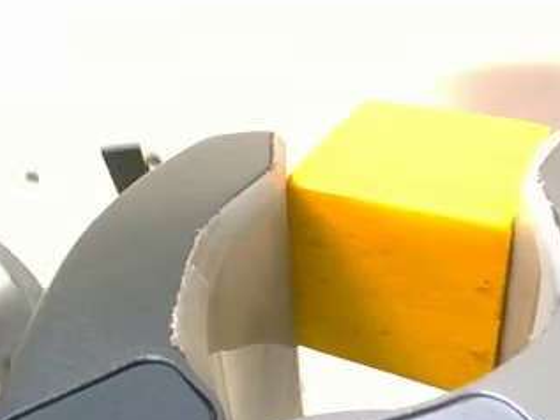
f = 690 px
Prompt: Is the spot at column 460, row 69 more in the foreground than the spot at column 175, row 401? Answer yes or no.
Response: no

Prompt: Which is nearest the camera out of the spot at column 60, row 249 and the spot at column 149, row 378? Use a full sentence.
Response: Comparing the spot at column 60, row 249 and the spot at column 149, row 378, the smaller distance from the camera belongs to the spot at column 149, row 378.

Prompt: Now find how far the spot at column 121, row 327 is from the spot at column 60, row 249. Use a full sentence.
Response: distance from the spot at column 60, row 249 to the spot at column 121, row 327 is roughly 26.4 centimeters

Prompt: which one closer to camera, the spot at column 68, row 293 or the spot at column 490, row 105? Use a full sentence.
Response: Looking at the spot at column 68, row 293 and the spot at column 490, row 105, the camera sits closer to the spot at column 68, row 293.

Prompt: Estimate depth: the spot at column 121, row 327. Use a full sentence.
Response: From the lens, the spot at column 121, row 327 is about 7.8 centimeters away.

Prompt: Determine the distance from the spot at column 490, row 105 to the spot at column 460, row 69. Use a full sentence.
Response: The real-world distance between the spot at column 490, row 105 and the spot at column 460, row 69 is approximately 1.6 centimeters.

